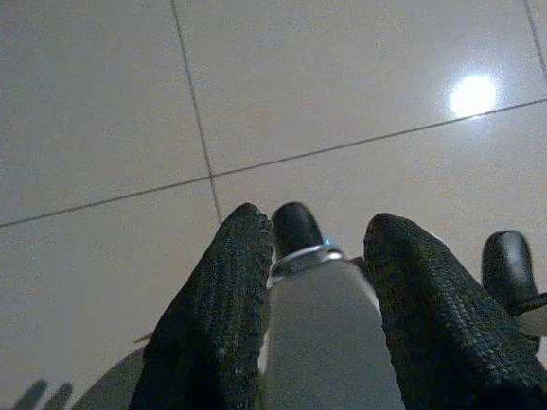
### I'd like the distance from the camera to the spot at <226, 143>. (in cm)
Roughly 62.9 cm from the viewpoint.

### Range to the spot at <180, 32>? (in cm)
64.9 cm, roughly.

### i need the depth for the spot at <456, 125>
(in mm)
Looks like 614 mm.

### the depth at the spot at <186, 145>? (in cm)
The camera is 63.5 cm from the spot at <186, 145>.

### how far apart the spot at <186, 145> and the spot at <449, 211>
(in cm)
Roughly 44.1 cm in a straight line.

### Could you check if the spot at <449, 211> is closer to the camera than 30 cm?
No

